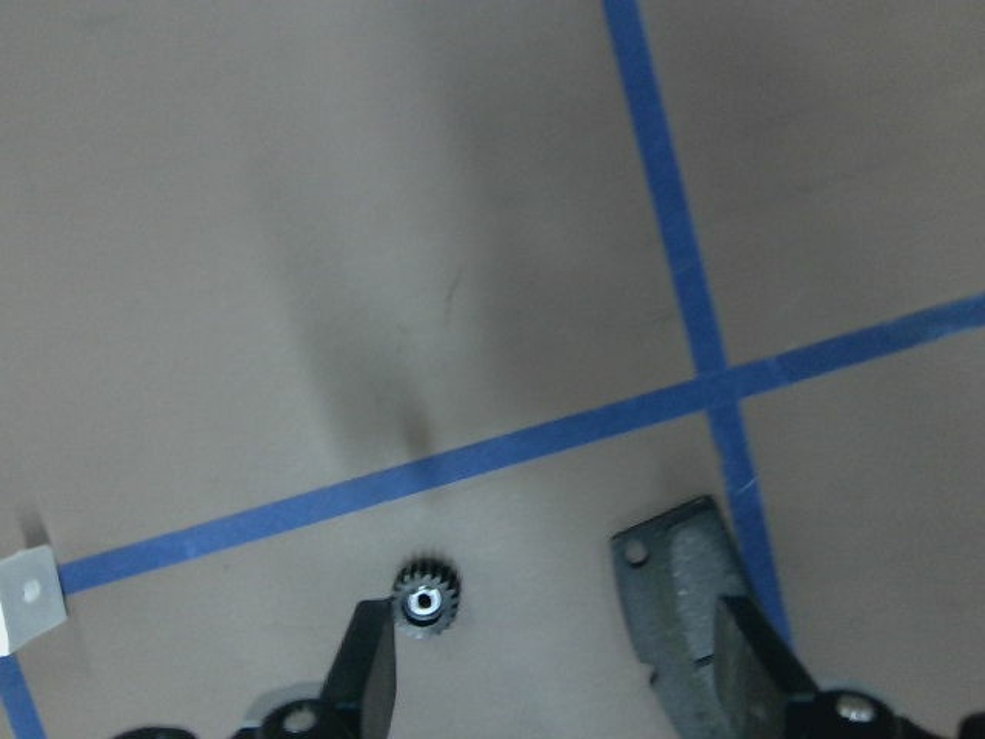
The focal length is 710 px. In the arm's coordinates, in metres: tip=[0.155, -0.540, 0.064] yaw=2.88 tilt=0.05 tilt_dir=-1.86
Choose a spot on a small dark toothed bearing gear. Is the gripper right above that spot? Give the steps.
Small dark toothed bearing gear: pixel (425, 585)
Where the gripper would land: (537, 541)
Offset right in the picture ≈ -0.034 m
Offset up in the picture ≈ -0.011 m
Picture right, in the arm's axes = (cos(yaw), sin(yaw)) = (cos(2.88), sin(2.88)) = (-0.966, 0.259)
Picture up, in the arm's axes = (-sin(yaw), cos(yaw)) = (-0.259, -0.966)
Move = offset right × picture right + offset up × picture up = -0.034 × (-0.966, 0.259) + (-0.011) × (-0.259, -0.966) = (0.036, 0.002) m
Goal = tip + move = (0.155, -0.540) + (0.036, 0.002) = (0.191, -0.538) m
Distance to move = √(0.036² + 0.002²) = 0.036 m
Lined up (within 0.02 m)? 0.036 ≥ 0.02, so no
